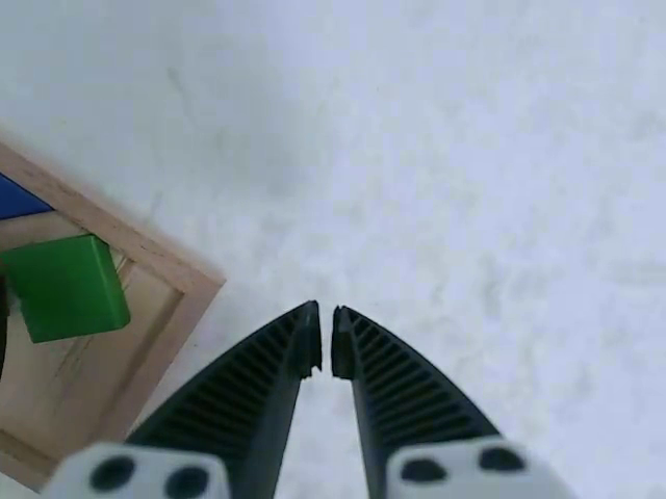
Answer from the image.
Q1. Report the depth value at pixel x=464, y=215. Give it in cm. Roughly is fine.
A1. Roughly 17 cm from the viewpoint.

Q2. 40 cm: is pixel x=120, y=430 farther than that from the camera?
A2. No

Q3. What's the 3D distance pixel x=426, y=32 to pixel x=123, y=16? Give it in cm. Roughly is fine.
A3. approx 10 cm

Q4. distance from camera to pixel x=218, y=93? Give it in cm. Roughly is fine.
A4. 16 cm.

Q5. What's the distance from my viewpoint to pixel x=496, y=296? Give it in cm. Roughly is fine.
A5. 17 cm from the camera.

Q6. please estimate depth for pixel x=386, y=359
Give it in cm. Roughly is fine.
A6. Pixel x=386, y=359 sits about 11 cm away.

Q7. Depth of pixel x=426, y=32 from the viewer? Give it in cm. Roughly is fine.
A7. Around 16 cm.

Q8. What's the as-the-crow-flies distance from pixel x=120, y=430 to pixel x=386, y=359? Give it in cm. Roughly is fine.
A8. Looks like 14 cm.

